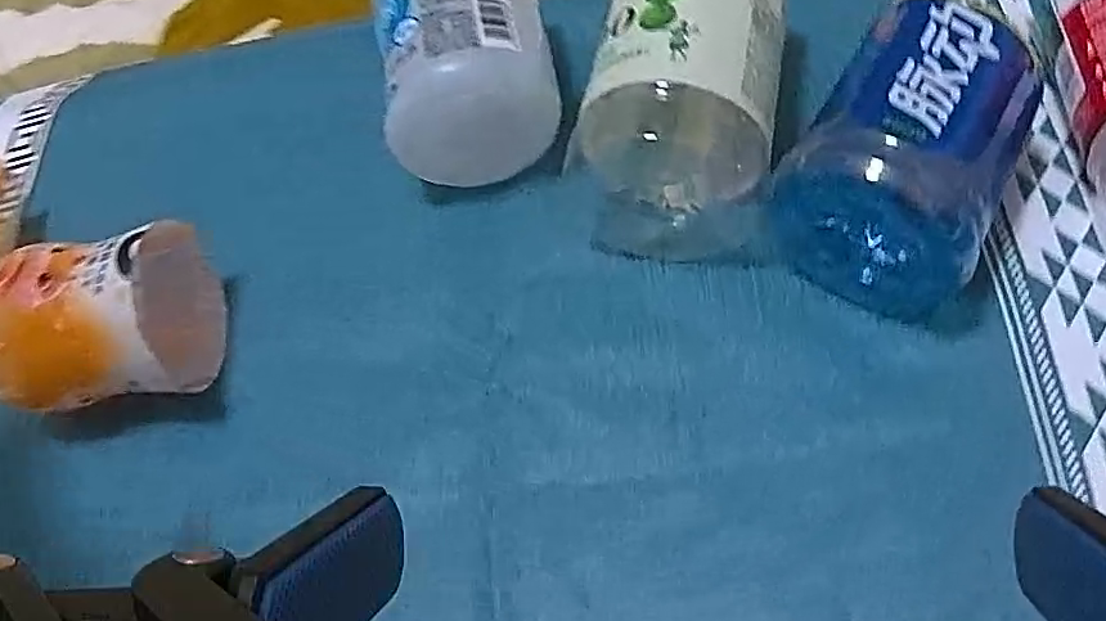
Suppose the camera were aimed squarely at the blue cup at pixel x=913, y=156. Which way, left or right, should it pan to center the green-label cup at pixel x=691, y=70?
=> left
Which of the image's two halves, right or left, should you print if you want the blue cup at pixel x=913, y=156 in the print?
=> right
Which direction, left or right as seen in the image, should the white-blue cup at pixel x=470, y=79 be nudged to get it closer to the green-label cup at pixel x=691, y=70?
=> right
